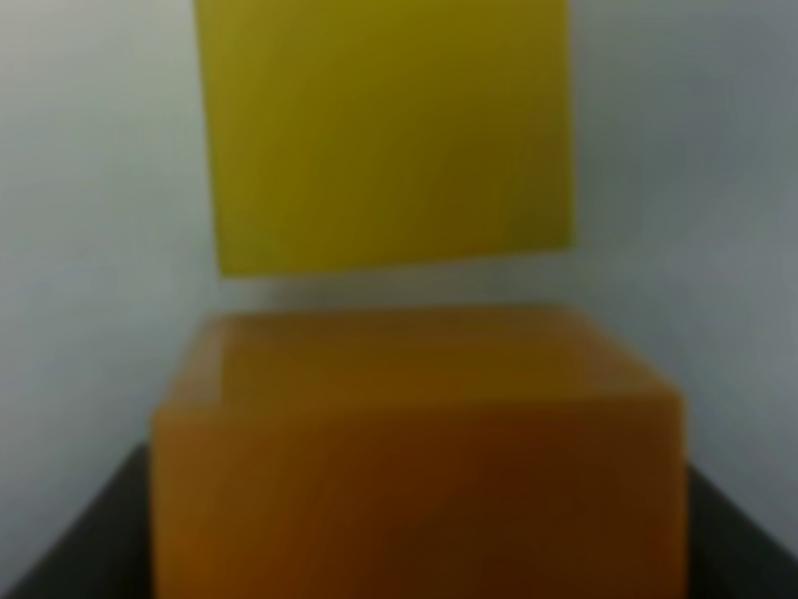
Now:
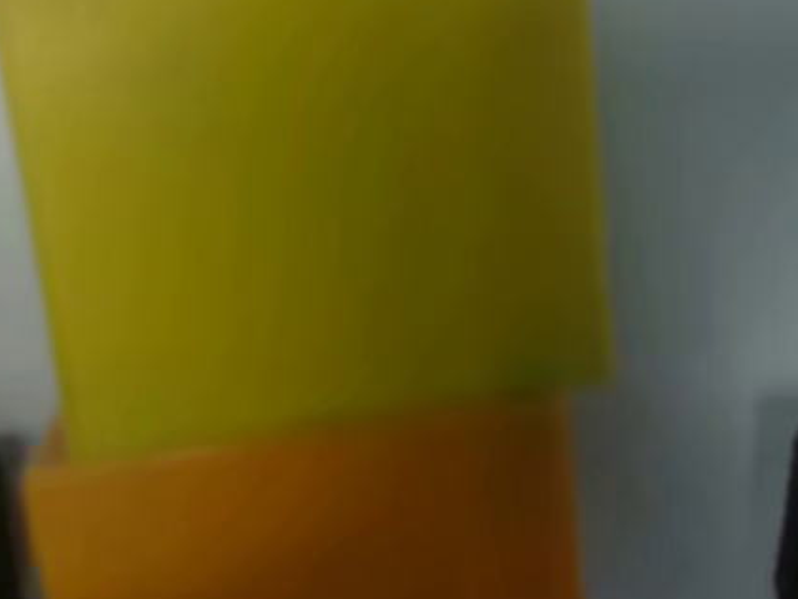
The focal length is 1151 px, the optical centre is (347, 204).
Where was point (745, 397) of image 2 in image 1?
[659, 297]
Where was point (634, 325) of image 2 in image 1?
[578, 237]
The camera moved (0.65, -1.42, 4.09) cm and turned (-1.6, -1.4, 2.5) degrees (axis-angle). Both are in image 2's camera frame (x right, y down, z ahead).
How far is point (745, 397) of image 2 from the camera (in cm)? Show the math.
In image 1: (659, 297)
Lens distortion: small
Without the rotation = (659, 297) rotated by (1.6, 1.4, -2.5) degrees = (692, 251)
Shift in y = 251 - 397 = -146 px
Pixels from centre = 251 - 204 = 47 px
Depth = (focal length · move down - pixels from centre · move ahead) / shift = (1151 · (-1.42) - 47 · 4.09) / (-146) = (-1634.42 - 192.23) / (-146) = -1826.65 / (-146) = 12.5 cm
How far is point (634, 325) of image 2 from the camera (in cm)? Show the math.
In image 1: (578, 237)
Lens distortion: small
Without the rotation = (578, 237) rotated by (1.6, 1.4, -2.5) degrees = (608, 194)
Shift in y = 194 - 325 = -131 px
Pixels from centre = 194 - 204 = -10 px
Depth = (focal length · move down - pixels from centre · move ahead) / shift = (1151 · (-1.42) - (-10) · 4.09) / (-131) = (-1634.42 - (-40.9)) / (-131) = -1593.52 / (-131) = 12.2 cm
